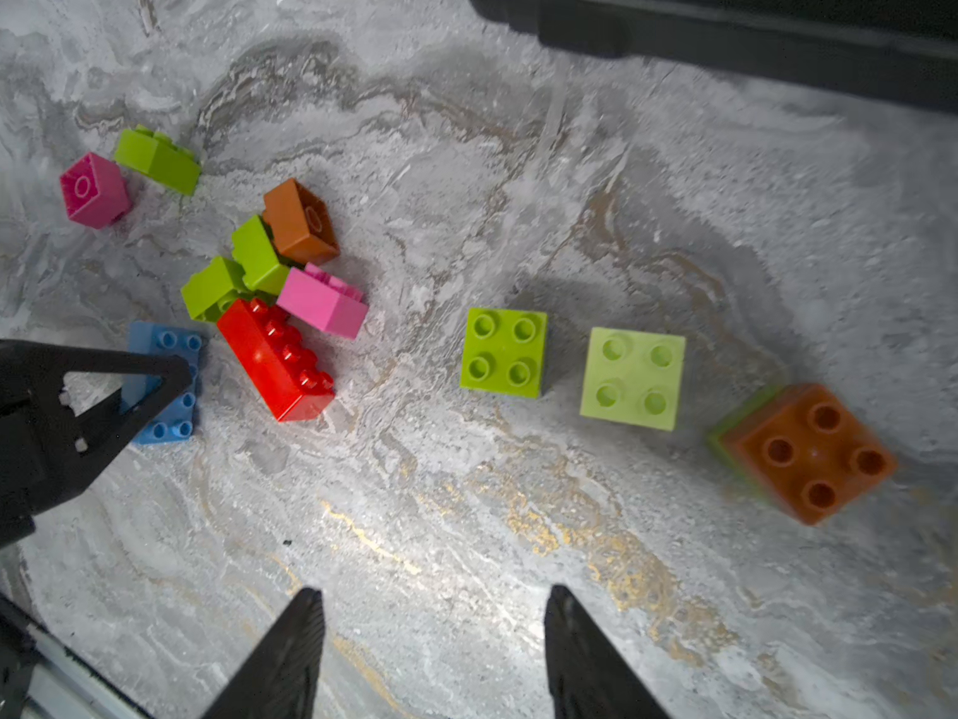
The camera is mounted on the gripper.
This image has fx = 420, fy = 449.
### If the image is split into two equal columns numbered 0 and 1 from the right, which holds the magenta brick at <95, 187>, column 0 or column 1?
column 1

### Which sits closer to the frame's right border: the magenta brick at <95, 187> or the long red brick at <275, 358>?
the long red brick

